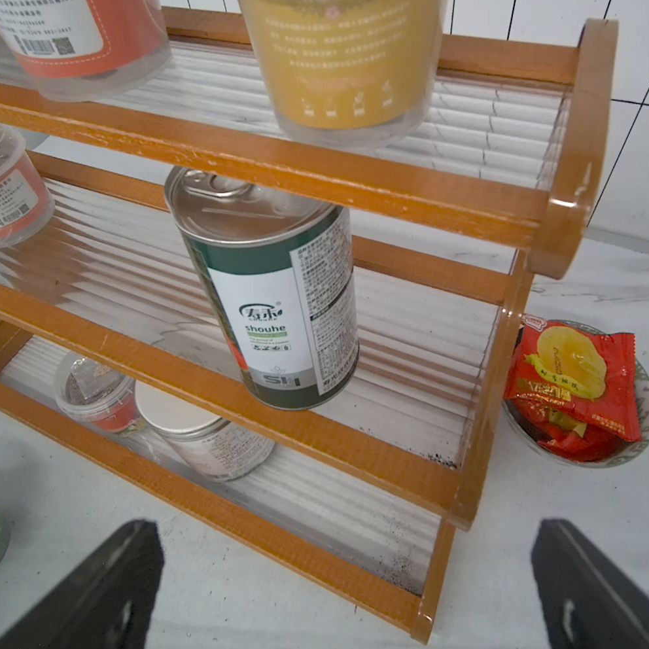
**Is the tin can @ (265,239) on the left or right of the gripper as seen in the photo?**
left

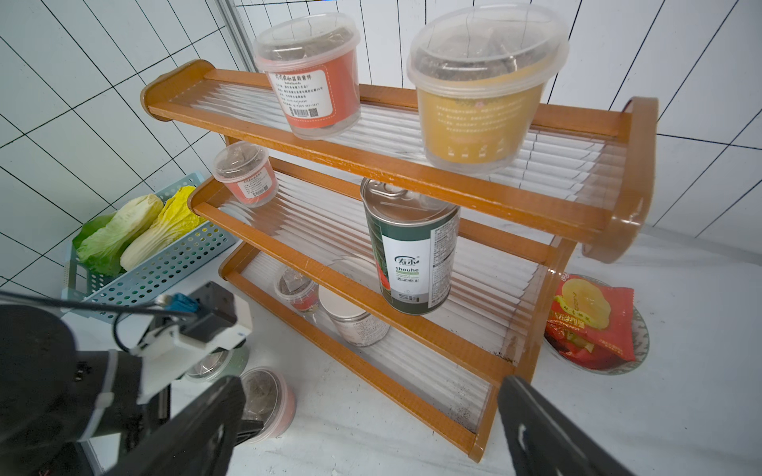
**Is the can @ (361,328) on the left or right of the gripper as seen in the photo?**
left

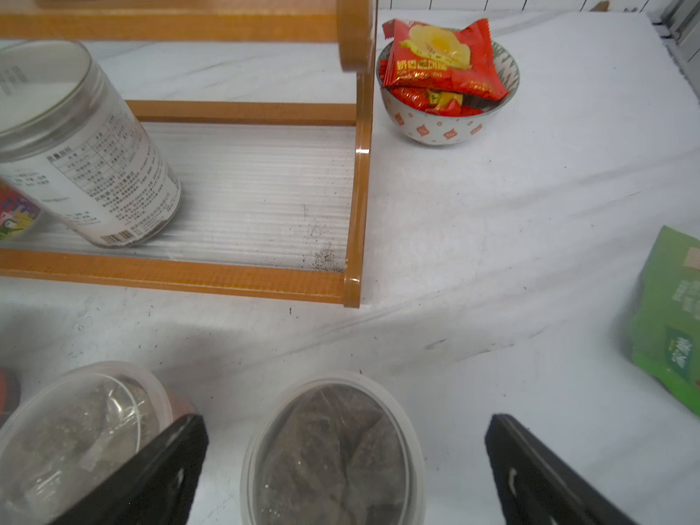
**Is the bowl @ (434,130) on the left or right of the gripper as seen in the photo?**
right

